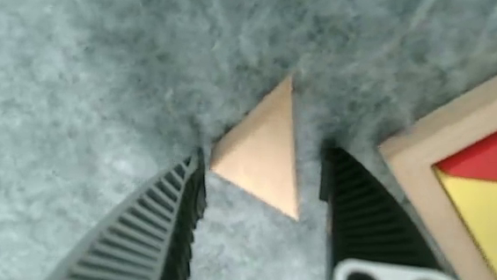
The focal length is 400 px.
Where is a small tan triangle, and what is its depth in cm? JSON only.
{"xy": [266, 145], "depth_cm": 11.5}
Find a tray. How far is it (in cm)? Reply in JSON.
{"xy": [464, 127], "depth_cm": 11.2}
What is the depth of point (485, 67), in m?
0.111
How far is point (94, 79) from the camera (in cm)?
11.2
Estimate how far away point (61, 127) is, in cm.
11.8
